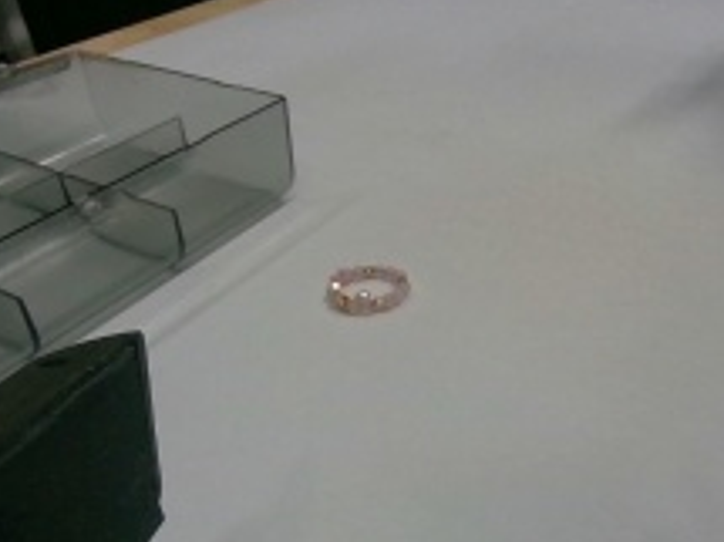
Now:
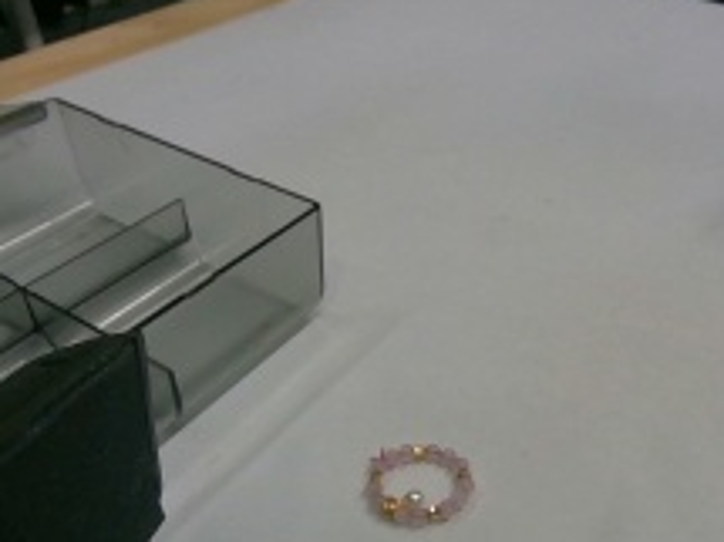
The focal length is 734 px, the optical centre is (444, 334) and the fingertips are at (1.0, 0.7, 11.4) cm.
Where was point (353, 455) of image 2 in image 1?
[317, 278]
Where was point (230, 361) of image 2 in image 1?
[222, 226]
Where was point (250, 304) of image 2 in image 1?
[235, 193]
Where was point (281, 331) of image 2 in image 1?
[261, 208]
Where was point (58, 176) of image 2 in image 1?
[81, 116]
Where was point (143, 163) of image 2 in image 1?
[147, 93]
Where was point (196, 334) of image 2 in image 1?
[194, 209]
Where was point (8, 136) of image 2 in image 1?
[40, 79]
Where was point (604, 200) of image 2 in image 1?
[529, 117]
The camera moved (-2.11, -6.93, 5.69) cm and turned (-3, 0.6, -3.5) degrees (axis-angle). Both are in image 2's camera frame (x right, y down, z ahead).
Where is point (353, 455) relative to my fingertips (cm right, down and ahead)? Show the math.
In image 1: (317, 278)
Lens distortion: small
Corrected for the turn = (317, 278) rotated by (3, -0.6, 3.5) degrees = (313, 231)
Disparity in y = 231 − 455 = -224 px
Pixels from centre = 231 − 334 = -103 px
Depth = (focal length × move down − pixels from centre × move ahead) ÷ disparity = (734 × (-6.93) − (-103) × 5.69) ÷ (-224) = (-5086.62 − (-586.07)) ÷ (-224) = -4500.55 ÷ (-224) = 20.1 cm
Right of the camera = (x − centre x) × depth ÷ focal length = (353 − 444) × 20.1 ÷ 734 = -2.5 cm
Down from the camera = (y − centre y) × depth ÷ focal length = (455 − 334) × 20.1 ÷ 734 = 3.3 cm
From the fingertips = (right, down, depth) − fingertips = (-2.5, 3.3, 20.1) − (1.0, 0.7, 11.4) = (-3.5, 2.6, 8.7) cm
Would the fingertips close on that exact spot? no
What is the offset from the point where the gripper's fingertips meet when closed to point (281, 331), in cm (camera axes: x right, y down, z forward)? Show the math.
In image 1: (261, 208)
Lens distortion: small
Corrected for the turn = (261, 208) rotated by (3, -0.6, 3.5) degrees = (260, 156)
Disparity in y = 156 − 331 = -175 px
Pixels from centre = 156 − 334 = -178 px
Depth = (focal length × move down − pixels from centre × move ahead) ÷ disparity = (734 × (-6.93) − (-178) × 5.69) ÷ (-175) = (-5086.62 − (-1012.82)) ÷ (-175) = -4073.8 ÷ (-175) = 23.3 cm
Right of the camera = (x − centre x) × depth ÷ focal length = (281 − 444) × 23.3 ÷ 734 = -5.2 cm
Down from the camera = (y − centre y) × depth ÷ focal length = (331 − 334) × 23.3 ÷ 734 = -0.1 cm
From the fingertips = (right, down, depth) − fingertips = (-5.2, -0.1, 23.3) − (1.0, 0.7, 11.4) = (-6.2, -0.8, 11.9) cm
Would the fingertips close on that exact spot? no
